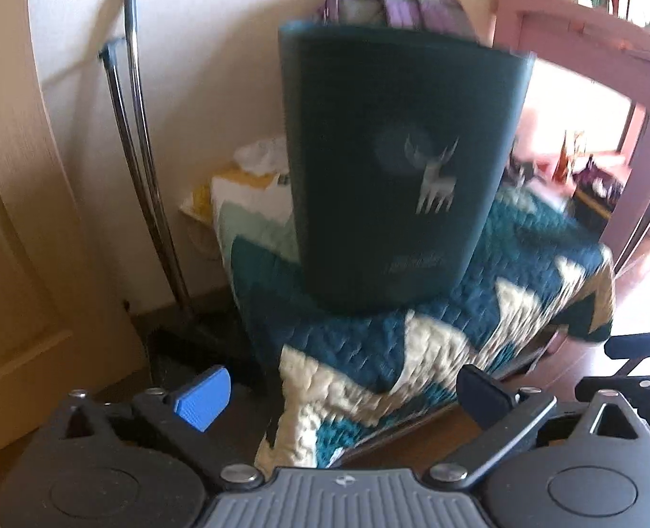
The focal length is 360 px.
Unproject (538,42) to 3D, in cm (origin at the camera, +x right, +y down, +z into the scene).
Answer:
(47.4, -51.7, 58.8)

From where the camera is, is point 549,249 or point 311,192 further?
point 549,249

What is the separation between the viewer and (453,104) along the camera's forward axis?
240 mm

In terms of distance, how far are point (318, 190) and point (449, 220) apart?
5.02 inches

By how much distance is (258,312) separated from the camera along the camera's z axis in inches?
16.07

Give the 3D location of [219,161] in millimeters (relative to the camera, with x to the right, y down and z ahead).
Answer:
(-209, -204, 663)

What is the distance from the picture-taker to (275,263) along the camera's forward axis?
46.4 cm

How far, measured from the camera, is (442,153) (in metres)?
0.27

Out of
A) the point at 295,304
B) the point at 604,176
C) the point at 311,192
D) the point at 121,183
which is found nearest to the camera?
the point at 311,192

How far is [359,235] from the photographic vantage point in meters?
0.33

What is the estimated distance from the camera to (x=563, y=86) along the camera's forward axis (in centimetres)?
88.7

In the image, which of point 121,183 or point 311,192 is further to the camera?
point 121,183

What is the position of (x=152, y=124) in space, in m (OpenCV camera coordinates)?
(-0.315, -0.255, 0.560)

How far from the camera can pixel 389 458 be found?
61.3 cm

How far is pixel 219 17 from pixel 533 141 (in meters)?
1.01

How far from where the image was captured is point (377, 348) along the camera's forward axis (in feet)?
1.19

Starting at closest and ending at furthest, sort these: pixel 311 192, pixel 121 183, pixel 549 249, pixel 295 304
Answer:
pixel 311 192, pixel 295 304, pixel 549 249, pixel 121 183

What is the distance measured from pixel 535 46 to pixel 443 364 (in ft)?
2.44

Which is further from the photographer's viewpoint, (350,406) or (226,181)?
(226,181)

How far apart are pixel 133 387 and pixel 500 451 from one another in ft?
2.82

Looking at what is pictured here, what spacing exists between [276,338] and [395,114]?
0.828 ft

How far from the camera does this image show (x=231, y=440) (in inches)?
25.97

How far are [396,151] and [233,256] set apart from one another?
0.984 feet
